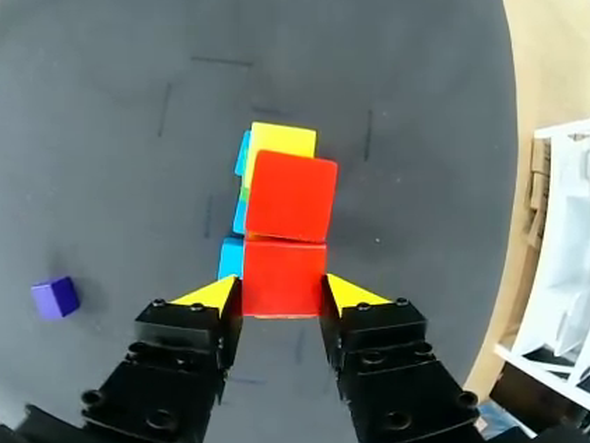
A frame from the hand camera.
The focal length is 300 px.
Question: what is distance of the red cubes at (291, 197) to the camera
Answer: approximately 10.2 centimetres

Question: Tell me how far into the scene the yellow cubes at (283, 140) sits, measured from the camera.
Answer: approximately 13.0 centimetres

Question: Please give distance of the yellow cubes at (283, 140) from the red cubes at (291, 197).
Answer: approximately 4.0 centimetres

